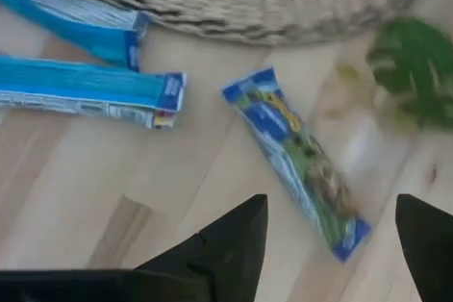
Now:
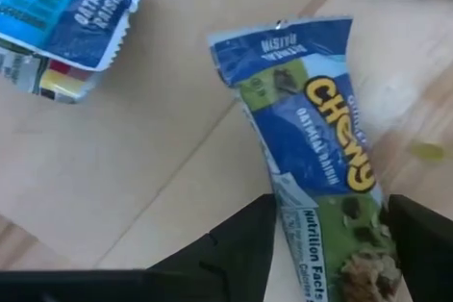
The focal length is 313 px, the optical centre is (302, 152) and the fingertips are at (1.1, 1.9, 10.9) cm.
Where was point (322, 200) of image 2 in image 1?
[285, 143]
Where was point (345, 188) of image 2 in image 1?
[291, 132]
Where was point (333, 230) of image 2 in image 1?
[296, 157]
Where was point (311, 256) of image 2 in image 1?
[290, 175]
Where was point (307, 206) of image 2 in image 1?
[280, 152]
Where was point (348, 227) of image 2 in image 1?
[302, 152]
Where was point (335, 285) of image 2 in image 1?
[306, 183]
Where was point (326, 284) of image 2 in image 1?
[302, 184]
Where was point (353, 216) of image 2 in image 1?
[301, 145]
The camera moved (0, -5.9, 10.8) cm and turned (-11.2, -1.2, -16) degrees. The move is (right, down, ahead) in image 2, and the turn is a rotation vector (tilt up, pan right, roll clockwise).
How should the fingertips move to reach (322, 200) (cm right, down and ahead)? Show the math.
Same point in image 1: (285, 143)
Lens distortion: small
Without the rotation = (285, 143) rotated by (11.2, 1.2, 16) degrees = (303, 78)
Shift in y = 78 − 200 = -122 px
Pixels from centre = 78 − 152 = -74 px
Depth = (focal length × move down − pixels from centre × move ahead) / shift = (313 × (-5.9) − (-74) × 10.8) / (-122) = (-1846.7 − (-799.2)) / (-122) = -1047.5 / (-122) = 8.6 cm
Right of the camera = (x − centre x) × depth / focal length = (322 − 302) × 8.6 / 313 = 0.5 cm
Down from the camera = (y − centre y) × depth / focal length = (200 − 152) × 8.6 / 313 = 1.3 cm
From the fingertips = (right, down, depth) − fingertips = (0.5, 1.3, 8.6) − (1.1, 1.9, 10.9) = (-0.6, -0.6, -2.3) cm
Between the fingers? maybe
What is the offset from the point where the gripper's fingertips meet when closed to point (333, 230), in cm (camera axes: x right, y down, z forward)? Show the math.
Same point in image 1: (296, 157)
Lens distortion: small
Without the rotation = (296, 157) rotated by (11.2, 1.2, 16) degrees = (310, 95)
Shift in y = 95 − 230 = -135 px
Pixels from centre = 95 − 152 = -57 px
Depth = (focal length × move down − pixels from centre × move ahead) / shift = (313 × (-5.9) − (-57) × 10.8) / (-135) = (-1846.7 − (-615.6)) / (-135) = -1231.1 / (-135) = 9.1 cm
Right of the camera = (x − centre x) × depth / focal length = (333 − 302) × 9.1 / 313 = 0.9 cm
Down from the camera = (y − centre y) × depth / focal length = (230 − 152) × 9.1 / 313 = 2.3 cm
From the fingertips = (right, down, depth) − fingertips = (0.9, 2.3, 9.1) − (1.1, 1.9, 10.9) = (-0.2, 0.4, -1.8) cm
Between the fingers? yes
